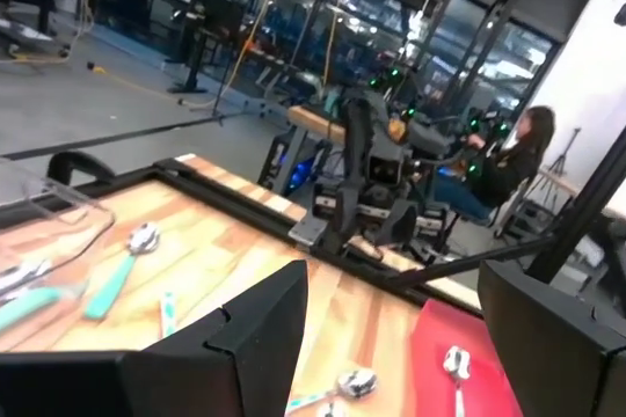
What planar move lines the claw up with the teal handle seen at <102, 301>, no forward motion? -> left: 29.6 cm and down: 17.8 cm
From the tips of the fingers, how far forward along the approach axis is the teal handle seen at <102, 301>? -> roughly 25.5 cm
